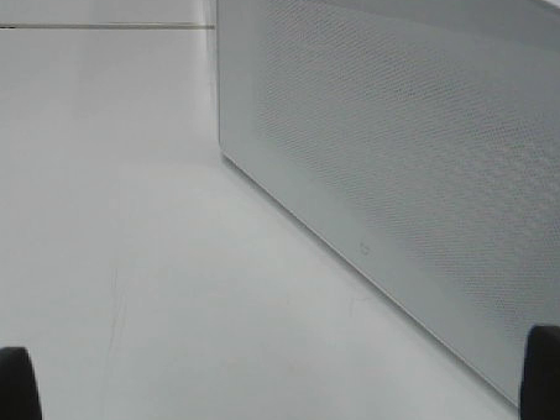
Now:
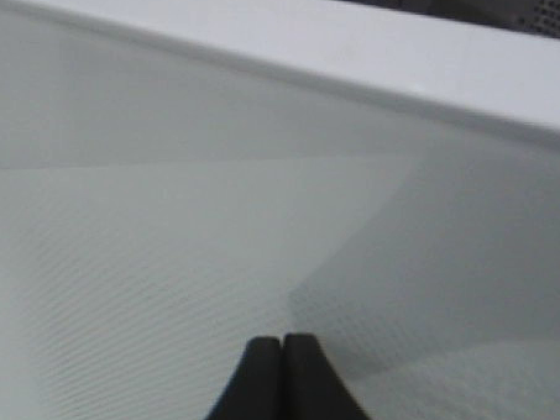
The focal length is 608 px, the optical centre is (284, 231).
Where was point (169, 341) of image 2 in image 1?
[336, 29]
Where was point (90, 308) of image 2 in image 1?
[304, 14]
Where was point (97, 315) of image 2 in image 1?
[306, 18]
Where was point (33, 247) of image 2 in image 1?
out of view
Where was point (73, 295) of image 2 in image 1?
[297, 8]
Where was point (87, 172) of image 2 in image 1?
out of view
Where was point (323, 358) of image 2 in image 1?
on the gripper
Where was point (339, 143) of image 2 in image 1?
out of view
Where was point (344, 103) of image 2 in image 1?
out of view
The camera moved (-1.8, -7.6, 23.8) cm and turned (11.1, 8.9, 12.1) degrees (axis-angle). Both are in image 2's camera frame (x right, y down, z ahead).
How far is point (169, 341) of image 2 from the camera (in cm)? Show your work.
In image 1: (336, 29)
Lens distortion: small
Corrected for the turn = (336, 29) rotated by (-11.1, -8.9, -12.1) degrees = (212, 156)
Parallax in y = 156 − 341 = -185 px
Pixels from centre = 156 − 231 = -75 px
Depth = (focal length × move down − pixels from centre × move ahead) / parallax = (608 × (-7.6) − (-75) × 23.8) / (-185) = (-4620.8 − (-1785)) / (-185) = -2835.8 / (-185) = 15.3 cm
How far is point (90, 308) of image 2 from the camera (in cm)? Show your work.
In image 1: (304, 14)
Lens distortion: small
Corrected for the turn = (304, 14) rotated by (-11.1, -8.9, -12.1) degrees = (179, 148)
Parallax in y = 148 − 308 = -160 px
Pixels from centre = 148 − 231 = -83 px
Depth = (focal length × move down − pixels from centre × move ahead) / parallax = (608 × (-7.6) − (-83) × 23.8) / (-160) = (-4620.8 − (-1975.4)) / (-160) = -2645.4 / (-160) = 16.5 cm
